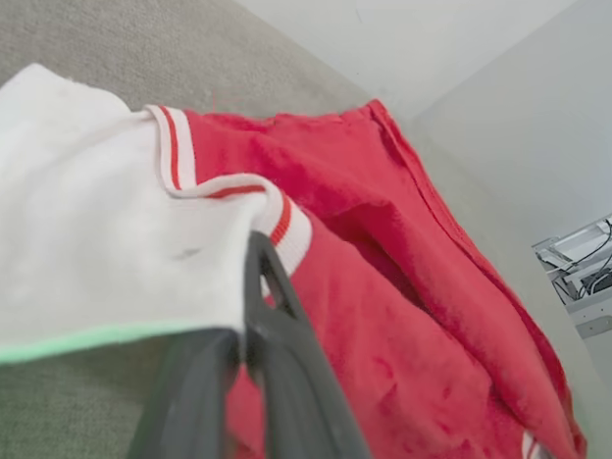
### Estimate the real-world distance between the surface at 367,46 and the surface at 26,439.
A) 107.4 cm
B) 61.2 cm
B

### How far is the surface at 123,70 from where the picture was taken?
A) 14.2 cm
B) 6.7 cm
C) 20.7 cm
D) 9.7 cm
C

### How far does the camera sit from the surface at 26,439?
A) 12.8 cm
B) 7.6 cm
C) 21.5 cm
A

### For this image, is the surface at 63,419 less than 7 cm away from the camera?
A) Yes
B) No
B

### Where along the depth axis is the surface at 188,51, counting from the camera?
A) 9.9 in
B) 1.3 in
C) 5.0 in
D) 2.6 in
A

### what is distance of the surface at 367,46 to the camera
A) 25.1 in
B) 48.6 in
A

